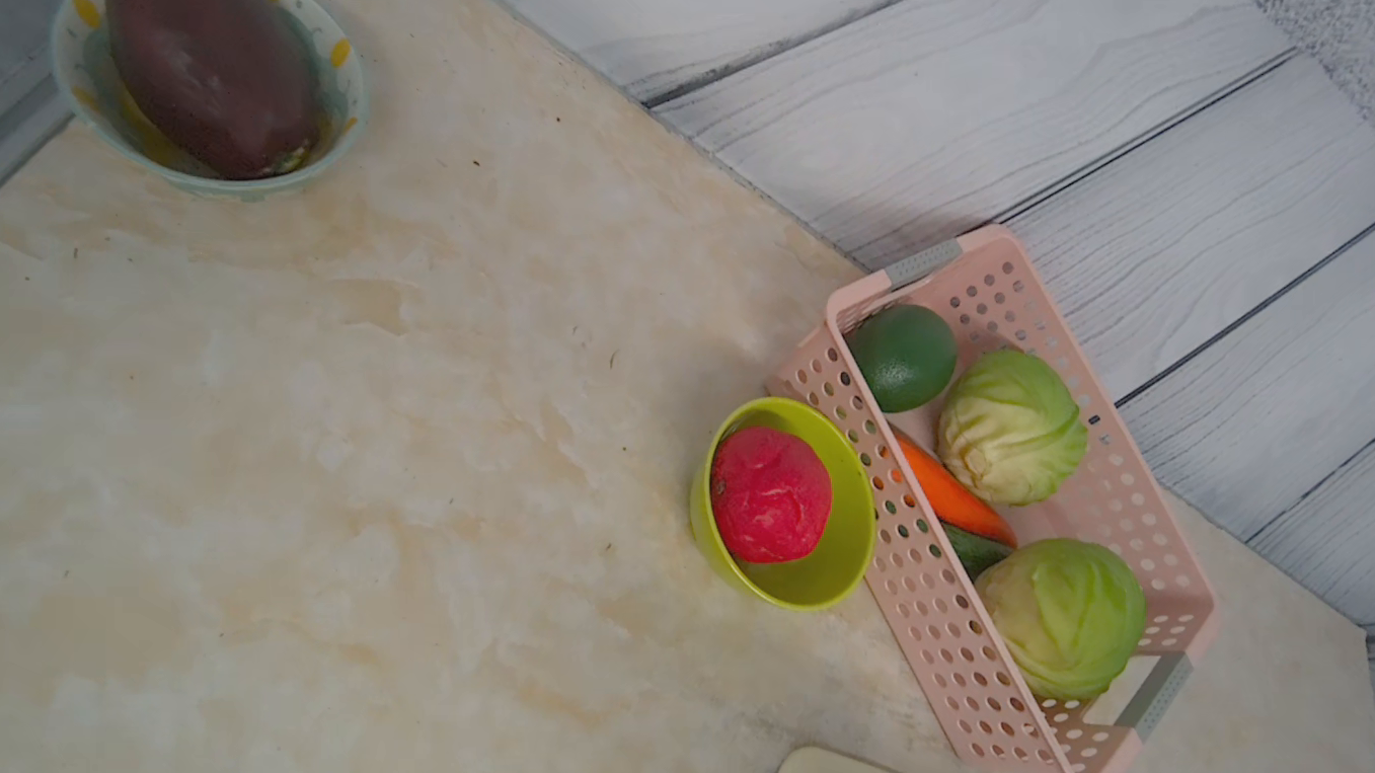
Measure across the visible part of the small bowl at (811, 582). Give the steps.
Actual size ≈ 10.2 cm
Edge pixels: (750, 593), (827, 420)
Size in pixels = √((827 − 750)² + (593 − 420)²) = 189 px
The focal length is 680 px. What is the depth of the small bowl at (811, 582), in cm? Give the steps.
Distance = focal length × actual size ÷ size in pixels = 680 × 10.2 ÷ 189 = 36.7 cm
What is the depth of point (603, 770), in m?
0.333
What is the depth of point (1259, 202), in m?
0.429
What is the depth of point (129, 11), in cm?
27.6
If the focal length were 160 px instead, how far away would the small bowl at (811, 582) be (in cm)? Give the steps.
Distance = focal length × actual size ÷ size in pixels = 160 × 10.2 ÷ 189 = 8.6 cm
